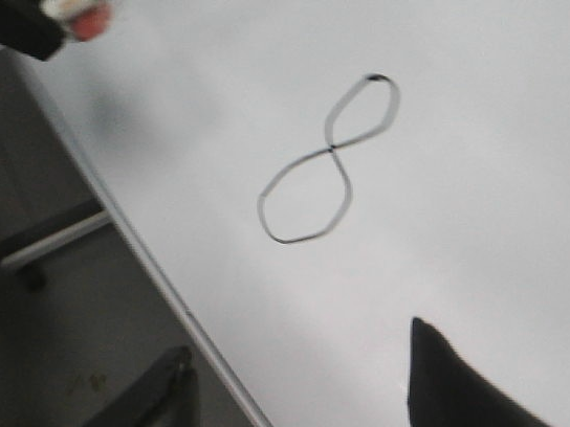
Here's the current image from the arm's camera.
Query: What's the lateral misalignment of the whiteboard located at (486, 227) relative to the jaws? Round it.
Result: 4 inches to the right
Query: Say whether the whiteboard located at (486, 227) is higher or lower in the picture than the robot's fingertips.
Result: higher
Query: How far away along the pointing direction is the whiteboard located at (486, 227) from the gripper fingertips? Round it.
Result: approx. 8 inches
